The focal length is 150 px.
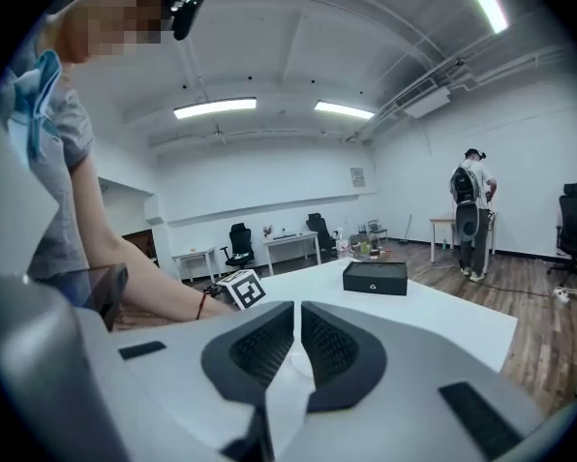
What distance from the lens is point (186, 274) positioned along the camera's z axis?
2.752 meters

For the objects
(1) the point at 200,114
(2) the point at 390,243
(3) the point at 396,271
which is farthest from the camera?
(2) the point at 390,243

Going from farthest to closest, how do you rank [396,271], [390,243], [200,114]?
1. [390,243]
2. [200,114]
3. [396,271]

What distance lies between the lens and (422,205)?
226.0 centimetres

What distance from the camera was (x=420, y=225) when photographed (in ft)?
7.769

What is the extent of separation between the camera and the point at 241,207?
9.335ft

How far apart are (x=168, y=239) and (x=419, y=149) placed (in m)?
5.283

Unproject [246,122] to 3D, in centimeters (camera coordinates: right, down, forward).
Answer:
(-80.5, -199.7, 233.0)

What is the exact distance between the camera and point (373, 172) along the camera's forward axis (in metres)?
3.335

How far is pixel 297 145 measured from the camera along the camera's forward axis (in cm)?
293.3

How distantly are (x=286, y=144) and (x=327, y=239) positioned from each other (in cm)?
217.0

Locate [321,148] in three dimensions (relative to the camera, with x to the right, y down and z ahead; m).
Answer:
(0.742, -1.875, 3.039)

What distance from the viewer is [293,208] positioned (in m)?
3.087

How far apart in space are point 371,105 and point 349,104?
52.2 cm

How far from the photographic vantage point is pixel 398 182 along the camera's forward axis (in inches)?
107.09

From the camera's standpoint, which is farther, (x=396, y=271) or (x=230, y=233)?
(x=230, y=233)

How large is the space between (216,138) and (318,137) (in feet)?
7.127

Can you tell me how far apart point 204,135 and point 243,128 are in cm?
73.0

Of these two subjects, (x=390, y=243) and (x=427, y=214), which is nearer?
(x=427, y=214)

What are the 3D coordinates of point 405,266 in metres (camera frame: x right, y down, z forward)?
(0.423, 0.134, 0.441)

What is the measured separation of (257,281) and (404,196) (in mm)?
3612

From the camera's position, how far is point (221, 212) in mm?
2814

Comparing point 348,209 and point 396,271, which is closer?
point 396,271
